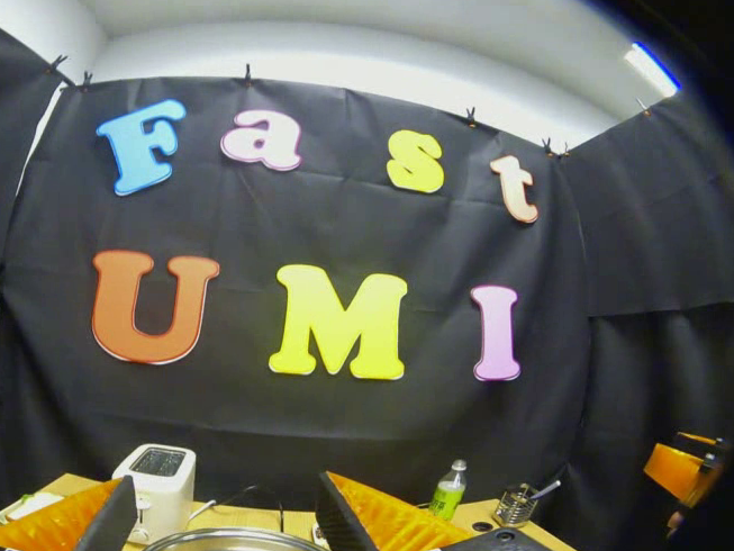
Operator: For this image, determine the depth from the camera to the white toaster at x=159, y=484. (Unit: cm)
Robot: 38.1 cm from the camera.
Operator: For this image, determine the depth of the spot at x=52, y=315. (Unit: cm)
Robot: 59.6 cm from the camera.
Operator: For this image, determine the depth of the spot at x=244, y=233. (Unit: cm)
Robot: 85.5 cm from the camera.
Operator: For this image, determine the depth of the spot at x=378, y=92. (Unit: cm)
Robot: 124.0 cm from the camera.
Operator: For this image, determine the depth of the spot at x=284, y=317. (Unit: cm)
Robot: 83.7 cm from the camera.
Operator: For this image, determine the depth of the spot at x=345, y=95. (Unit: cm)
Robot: 111.8 cm from the camera.
